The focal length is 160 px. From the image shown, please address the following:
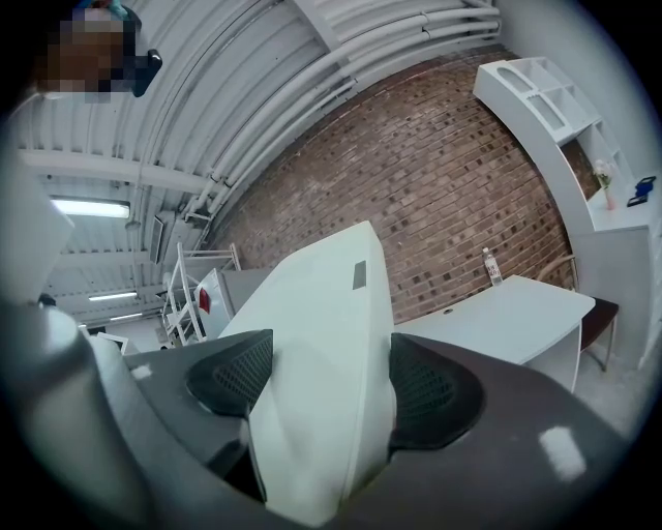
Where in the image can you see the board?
(326, 362)

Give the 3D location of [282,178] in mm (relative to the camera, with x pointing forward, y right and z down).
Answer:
(1387, -456, -786)

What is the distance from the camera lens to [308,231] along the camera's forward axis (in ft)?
4.126

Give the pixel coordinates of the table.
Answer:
(507, 316)

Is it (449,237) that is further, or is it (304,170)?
(304,170)

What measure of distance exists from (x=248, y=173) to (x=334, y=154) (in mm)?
897

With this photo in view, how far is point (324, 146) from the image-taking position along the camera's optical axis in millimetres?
1168

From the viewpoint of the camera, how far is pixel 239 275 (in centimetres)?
100.8

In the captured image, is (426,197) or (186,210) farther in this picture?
(186,210)

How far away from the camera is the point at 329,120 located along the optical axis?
1.140 metres

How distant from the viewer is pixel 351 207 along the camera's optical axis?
1085 millimetres

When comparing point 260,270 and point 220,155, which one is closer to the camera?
point 260,270

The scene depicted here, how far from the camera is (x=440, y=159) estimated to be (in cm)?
78.6

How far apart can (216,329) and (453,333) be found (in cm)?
139.5

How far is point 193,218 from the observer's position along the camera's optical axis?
1773mm

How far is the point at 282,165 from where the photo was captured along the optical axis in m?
1.389

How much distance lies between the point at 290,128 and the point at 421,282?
1.598 meters

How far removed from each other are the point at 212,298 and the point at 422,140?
5.826ft

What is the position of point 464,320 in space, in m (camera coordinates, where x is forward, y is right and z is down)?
(0.585, 0.647, 0.292)
